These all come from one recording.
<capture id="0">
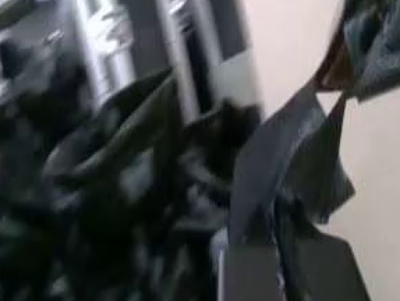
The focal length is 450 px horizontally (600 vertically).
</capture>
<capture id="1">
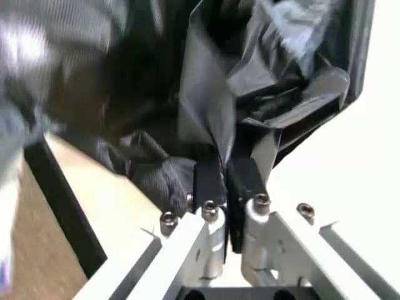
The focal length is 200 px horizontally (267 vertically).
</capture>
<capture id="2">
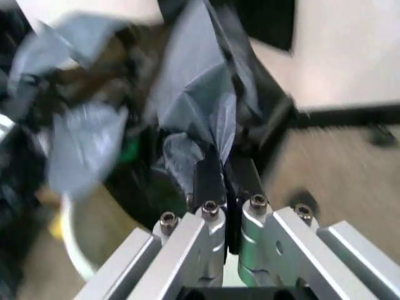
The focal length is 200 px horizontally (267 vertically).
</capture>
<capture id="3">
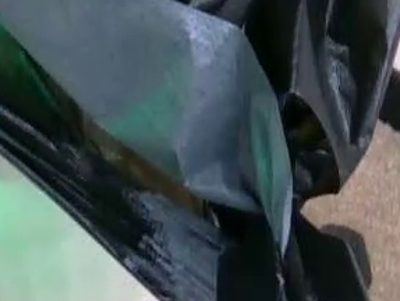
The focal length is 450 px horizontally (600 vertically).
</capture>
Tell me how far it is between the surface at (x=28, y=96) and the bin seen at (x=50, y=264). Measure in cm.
Approx. 13.2 cm
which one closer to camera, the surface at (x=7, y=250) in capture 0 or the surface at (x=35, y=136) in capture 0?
The surface at (x=7, y=250) in capture 0
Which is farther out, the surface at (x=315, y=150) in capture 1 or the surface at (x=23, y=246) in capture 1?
The surface at (x=23, y=246) in capture 1
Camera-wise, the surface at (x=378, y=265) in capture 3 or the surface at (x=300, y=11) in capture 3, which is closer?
The surface at (x=300, y=11) in capture 3
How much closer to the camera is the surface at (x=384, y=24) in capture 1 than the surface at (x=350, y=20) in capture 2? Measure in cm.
16.5 cm
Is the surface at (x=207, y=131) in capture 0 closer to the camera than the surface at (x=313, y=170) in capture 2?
Nope
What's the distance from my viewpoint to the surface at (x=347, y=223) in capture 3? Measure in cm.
Approx. 46.2 cm
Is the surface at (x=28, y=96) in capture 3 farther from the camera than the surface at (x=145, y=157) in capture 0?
Nope
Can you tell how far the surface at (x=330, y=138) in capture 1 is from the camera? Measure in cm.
Approx. 26.7 cm
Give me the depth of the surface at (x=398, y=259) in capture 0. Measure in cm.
Approx. 56.8 cm
